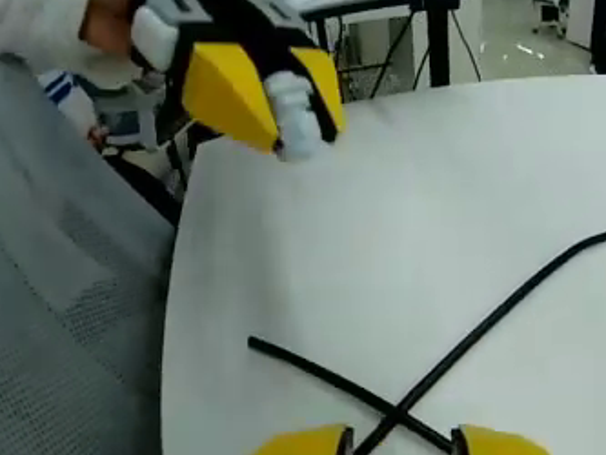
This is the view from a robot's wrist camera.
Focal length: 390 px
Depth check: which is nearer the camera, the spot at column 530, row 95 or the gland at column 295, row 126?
the gland at column 295, row 126
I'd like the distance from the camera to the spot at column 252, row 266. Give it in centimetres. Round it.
29 cm
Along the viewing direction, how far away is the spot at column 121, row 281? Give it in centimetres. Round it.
27 cm
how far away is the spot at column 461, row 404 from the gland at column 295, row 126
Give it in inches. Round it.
6 in
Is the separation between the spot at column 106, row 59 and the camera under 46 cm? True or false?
true
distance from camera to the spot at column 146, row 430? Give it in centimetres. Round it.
21 cm
